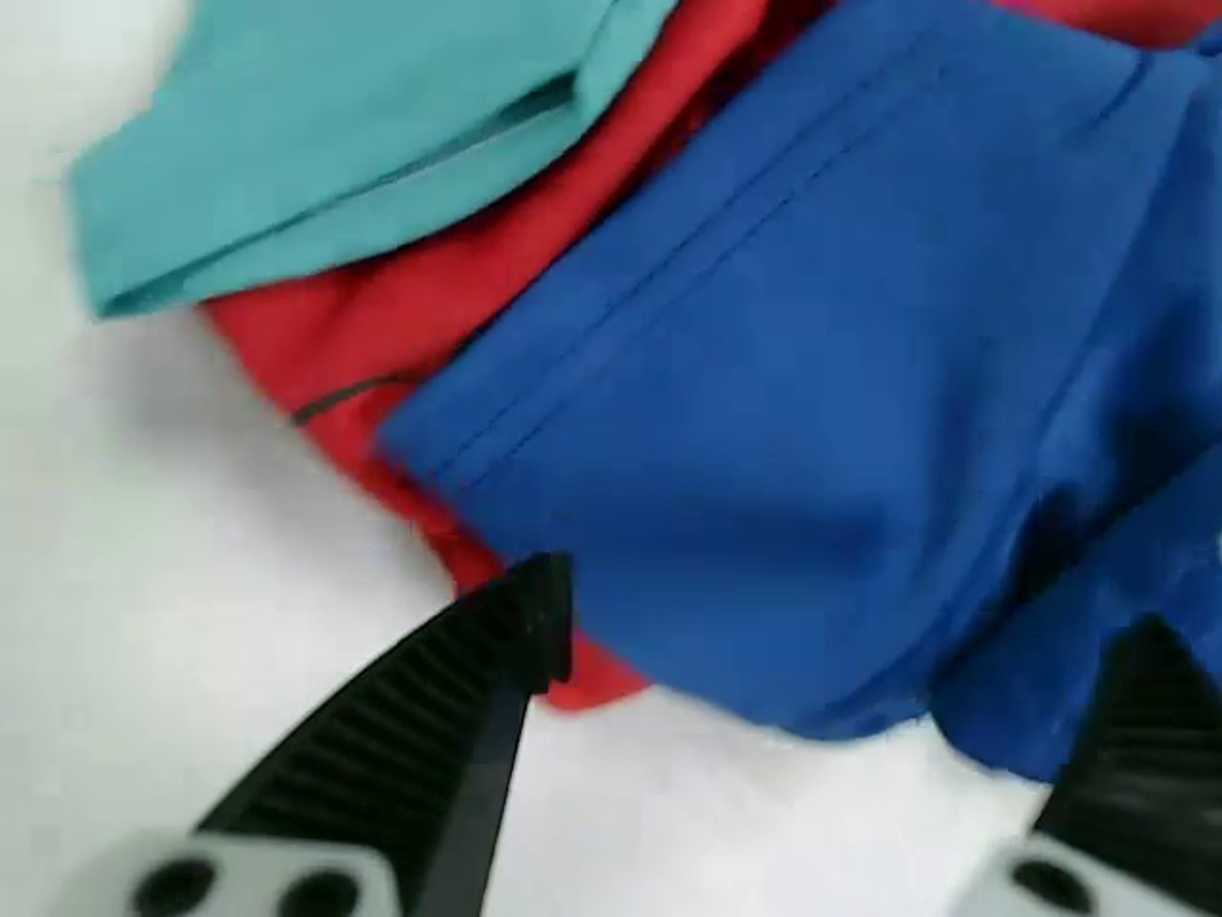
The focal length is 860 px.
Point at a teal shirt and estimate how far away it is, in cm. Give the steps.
Position in the image: (346, 134)
Edge pixels: (71, 178), (645, 49)
Size in the image = sqrt((645 - 71)**2 + (178 - 49)**2) = 588 px
True size ~ 13.4 cm
Depth = focal length * true size / size in the image = 860 * 13.4 / 588 = 19.6 cm
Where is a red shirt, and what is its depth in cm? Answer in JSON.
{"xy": [384, 365], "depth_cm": 20.4}
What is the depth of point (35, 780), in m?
0.235
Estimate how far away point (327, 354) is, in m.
0.204
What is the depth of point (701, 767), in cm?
22.8
